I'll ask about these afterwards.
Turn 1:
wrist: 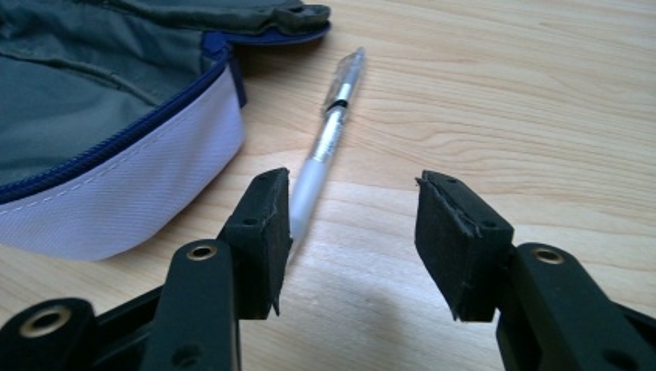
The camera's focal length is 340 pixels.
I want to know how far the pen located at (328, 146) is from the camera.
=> 16.3 centimetres
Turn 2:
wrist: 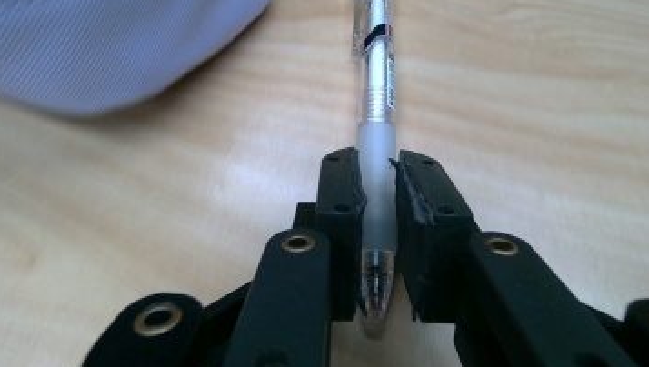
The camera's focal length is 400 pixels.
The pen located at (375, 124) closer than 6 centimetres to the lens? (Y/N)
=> N
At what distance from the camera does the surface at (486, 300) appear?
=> 6.2 centimetres
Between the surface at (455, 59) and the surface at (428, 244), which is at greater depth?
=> the surface at (455, 59)
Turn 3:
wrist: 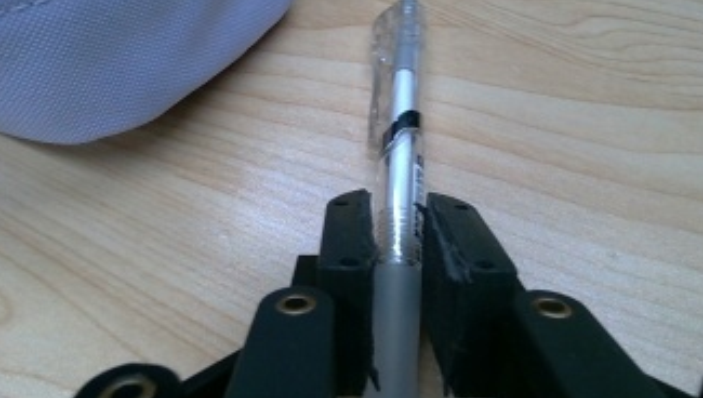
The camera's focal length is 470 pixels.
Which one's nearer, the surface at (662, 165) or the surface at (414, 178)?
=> the surface at (414, 178)
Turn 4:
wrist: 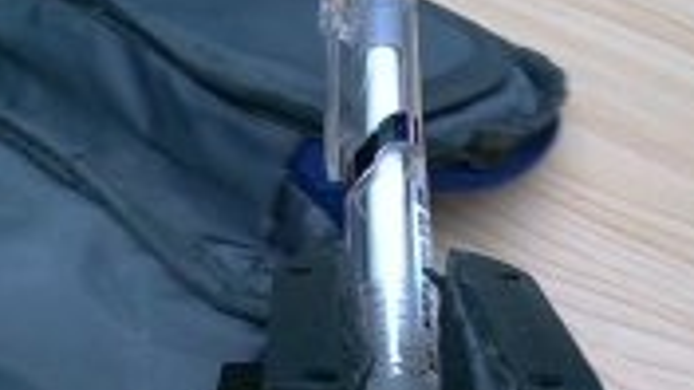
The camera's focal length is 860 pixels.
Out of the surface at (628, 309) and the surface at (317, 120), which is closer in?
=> the surface at (317, 120)
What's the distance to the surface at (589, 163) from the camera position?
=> 24.8 centimetres
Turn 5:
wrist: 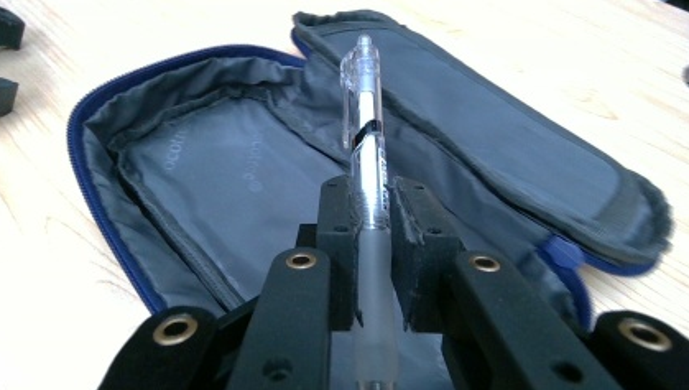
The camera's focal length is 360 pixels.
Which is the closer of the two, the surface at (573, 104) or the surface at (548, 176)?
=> the surface at (548, 176)
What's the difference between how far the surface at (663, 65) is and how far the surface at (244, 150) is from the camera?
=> 7.2 centimetres
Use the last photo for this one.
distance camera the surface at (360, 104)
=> 12.4 centimetres
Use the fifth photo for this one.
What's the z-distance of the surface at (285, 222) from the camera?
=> 17.1 centimetres
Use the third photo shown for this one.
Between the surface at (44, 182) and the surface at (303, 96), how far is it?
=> 7.3 centimetres
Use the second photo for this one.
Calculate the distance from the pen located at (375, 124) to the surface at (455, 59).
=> 6.1 centimetres
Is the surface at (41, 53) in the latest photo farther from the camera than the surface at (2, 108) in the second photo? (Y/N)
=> Y
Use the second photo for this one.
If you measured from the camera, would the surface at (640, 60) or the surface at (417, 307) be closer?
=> the surface at (417, 307)
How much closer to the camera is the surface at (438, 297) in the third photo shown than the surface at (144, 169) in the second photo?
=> 3.9 centimetres
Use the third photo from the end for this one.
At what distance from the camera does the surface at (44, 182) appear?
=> 12.3 centimetres
